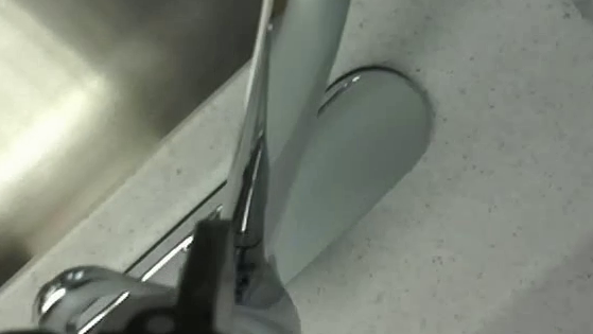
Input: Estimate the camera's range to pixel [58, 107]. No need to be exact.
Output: about 0.50m
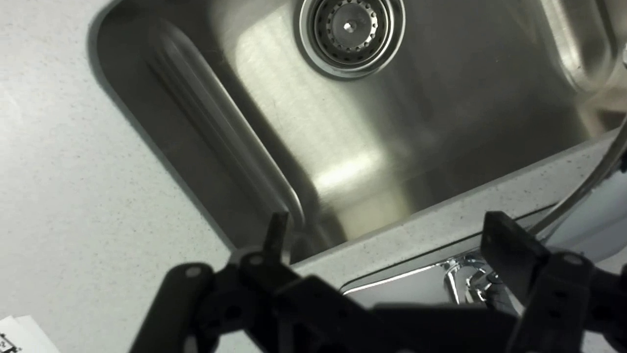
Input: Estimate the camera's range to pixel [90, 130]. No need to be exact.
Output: about 0.31m
